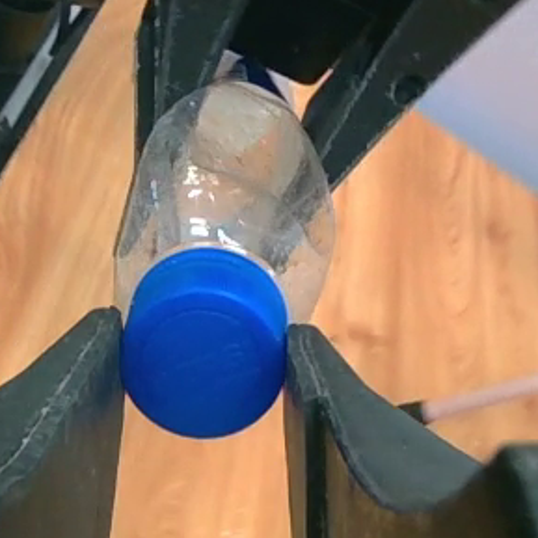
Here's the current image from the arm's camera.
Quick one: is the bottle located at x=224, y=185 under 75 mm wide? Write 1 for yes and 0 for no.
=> 1
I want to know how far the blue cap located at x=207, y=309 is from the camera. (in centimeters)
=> Approximately 13.5 cm.
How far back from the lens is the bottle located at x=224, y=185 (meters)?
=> 0.174 m, roughly.
